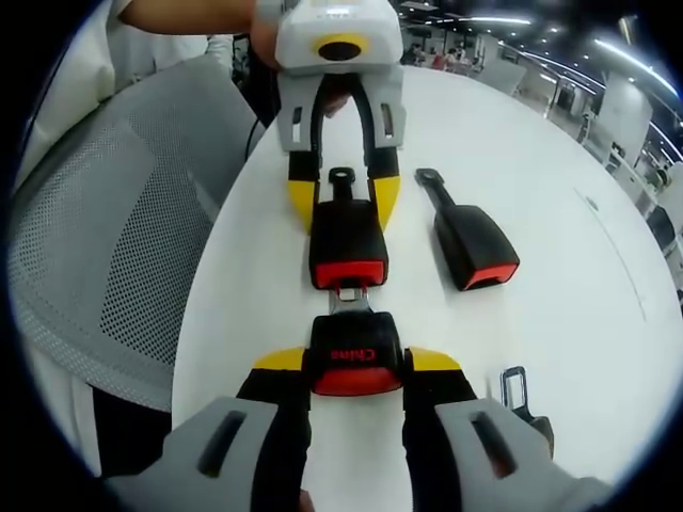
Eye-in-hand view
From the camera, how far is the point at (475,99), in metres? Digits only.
0.475
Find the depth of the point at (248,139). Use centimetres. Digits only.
29.8
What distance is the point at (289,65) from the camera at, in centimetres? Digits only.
10.5
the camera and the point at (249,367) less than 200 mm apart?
Yes
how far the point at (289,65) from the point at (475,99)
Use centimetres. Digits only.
65.4
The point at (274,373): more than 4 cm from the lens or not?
Yes
